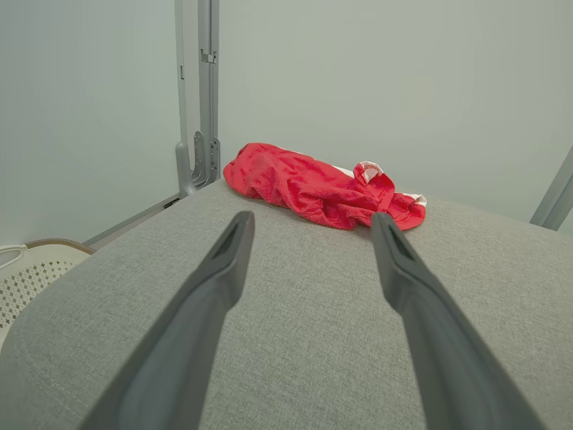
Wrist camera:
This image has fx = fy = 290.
Input: What distance is point (x=520, y=347) from the camera at, in inches?
Output: 9.5 inches
Input: depth of the garment @ (x=318, y=188)
I need it in inches.
Output: 14.6 inches
Input: Depth reading at point (x=198, y=382), in inches?
Output: 2.6 inches
Input: Please report the distance between the lens and point (x=370, y=310). I need it in inches.
Output: 10.4 inches
